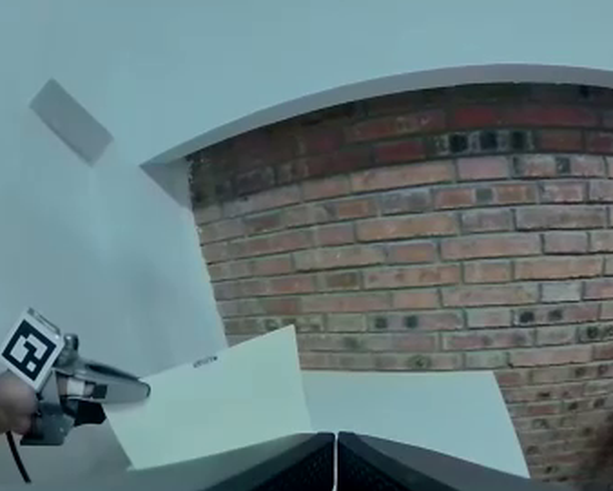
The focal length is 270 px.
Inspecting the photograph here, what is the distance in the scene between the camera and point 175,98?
0.603 meters

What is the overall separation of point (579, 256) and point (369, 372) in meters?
0.616

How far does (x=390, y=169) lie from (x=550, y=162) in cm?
35.9

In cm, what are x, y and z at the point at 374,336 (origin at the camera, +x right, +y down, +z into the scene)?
(17.5, 23.3, 66.4)

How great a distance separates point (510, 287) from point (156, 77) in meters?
0.984

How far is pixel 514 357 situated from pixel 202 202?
96.1cm

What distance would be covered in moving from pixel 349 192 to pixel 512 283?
43.9 centimetres

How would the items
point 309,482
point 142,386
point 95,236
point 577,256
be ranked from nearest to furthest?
point 309,482 < point 142,386 < point 577,256 < point 95,236

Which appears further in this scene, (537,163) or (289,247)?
(289,247)

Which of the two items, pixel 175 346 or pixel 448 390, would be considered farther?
pixel 175 346

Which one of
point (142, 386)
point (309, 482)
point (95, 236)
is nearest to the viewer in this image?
point (309, 482)

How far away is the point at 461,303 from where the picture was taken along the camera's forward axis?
57.3 centimetres

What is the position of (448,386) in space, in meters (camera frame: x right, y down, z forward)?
(0.341, 0.333, 0.541)

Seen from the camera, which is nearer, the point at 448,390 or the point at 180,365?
the point at 448,390

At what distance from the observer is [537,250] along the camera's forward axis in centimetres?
49.2

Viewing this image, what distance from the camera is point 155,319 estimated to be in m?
0.676

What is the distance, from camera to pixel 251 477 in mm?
59

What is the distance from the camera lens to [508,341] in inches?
20.96

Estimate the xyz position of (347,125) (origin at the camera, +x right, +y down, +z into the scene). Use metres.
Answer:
(0.089, -0.279, 0.623)

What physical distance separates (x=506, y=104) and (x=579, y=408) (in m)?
0.835

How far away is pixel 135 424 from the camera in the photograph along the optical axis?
294mm

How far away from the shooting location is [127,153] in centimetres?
66.2

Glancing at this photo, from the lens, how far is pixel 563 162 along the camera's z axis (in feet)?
1.475
